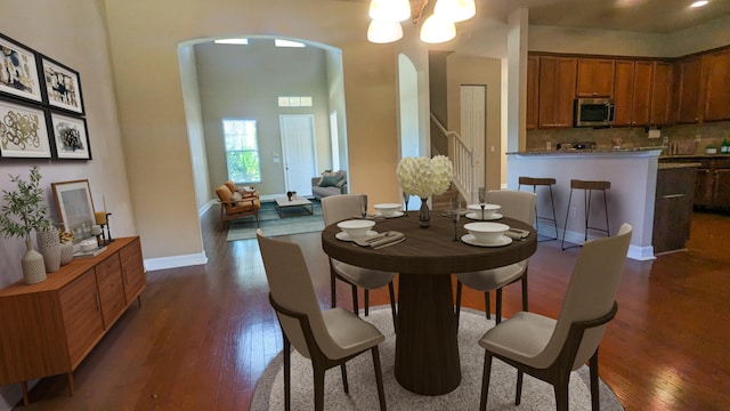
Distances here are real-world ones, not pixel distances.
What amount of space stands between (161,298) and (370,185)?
8.88ft

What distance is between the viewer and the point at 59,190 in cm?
235

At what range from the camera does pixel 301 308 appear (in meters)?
1.26

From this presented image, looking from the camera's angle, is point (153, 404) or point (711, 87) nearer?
point (153, 404)

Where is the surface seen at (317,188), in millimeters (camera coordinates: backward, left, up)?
(-8320, 1164, 407)

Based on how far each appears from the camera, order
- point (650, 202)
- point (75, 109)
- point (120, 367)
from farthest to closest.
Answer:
point (650, 202)
point (75, 109)
point (120, 367)

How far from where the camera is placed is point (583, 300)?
111 centimetres

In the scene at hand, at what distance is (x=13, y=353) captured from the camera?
65.9 inches

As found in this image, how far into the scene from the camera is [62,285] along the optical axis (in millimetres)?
1751

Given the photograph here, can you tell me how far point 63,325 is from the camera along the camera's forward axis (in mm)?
1742

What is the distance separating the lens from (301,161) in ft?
32.2

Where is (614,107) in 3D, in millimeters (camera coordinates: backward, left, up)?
(-5461, -4024, 1575)

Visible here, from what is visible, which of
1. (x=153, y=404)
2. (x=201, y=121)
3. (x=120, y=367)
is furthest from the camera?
(x=201, y=121)

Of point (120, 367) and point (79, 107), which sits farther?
point (79, 107)

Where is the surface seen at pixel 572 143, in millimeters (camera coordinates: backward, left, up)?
(-5613, -3436, 1032)

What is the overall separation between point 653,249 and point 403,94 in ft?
13.8

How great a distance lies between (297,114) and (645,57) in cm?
767

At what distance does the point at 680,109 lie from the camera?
226 inches

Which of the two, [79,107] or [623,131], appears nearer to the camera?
[79,107]

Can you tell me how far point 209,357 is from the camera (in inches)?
83.2

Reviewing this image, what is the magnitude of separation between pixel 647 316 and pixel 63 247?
12.8 feet

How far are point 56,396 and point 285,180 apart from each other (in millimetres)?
8111

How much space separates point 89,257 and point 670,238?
5266 mm
